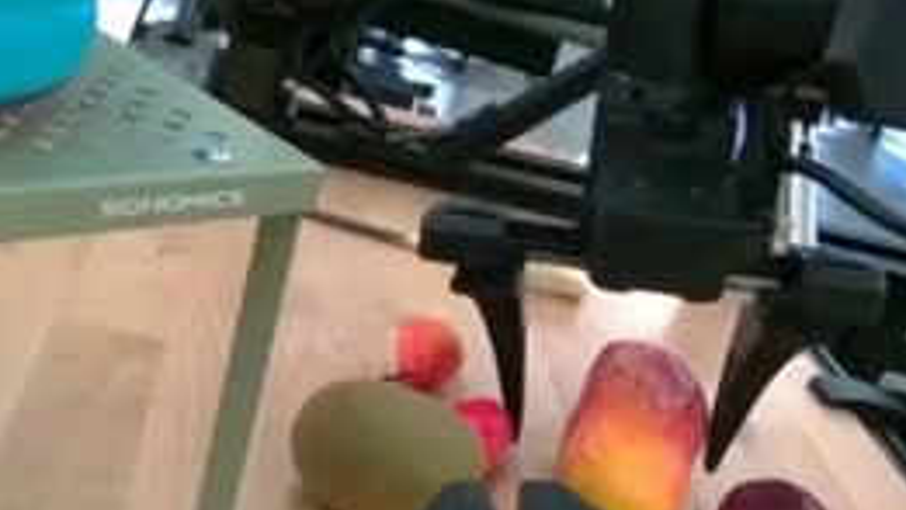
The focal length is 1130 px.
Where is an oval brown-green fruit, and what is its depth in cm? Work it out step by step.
Position in the image: (390, 449)
Edge pixels: (312, 497), (441, 403)
Size in pixels = sqrt((441 - 312)**2 + (497 - 403)**2) = 160 px
Physical size ~ 5.8 cm
Distance = focal length * physical size / size in pixels = 1130 * 5.8 / 160 = 41.0 cm
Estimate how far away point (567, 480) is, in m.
0.444
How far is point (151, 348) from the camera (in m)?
0.489
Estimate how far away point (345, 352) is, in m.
0.539
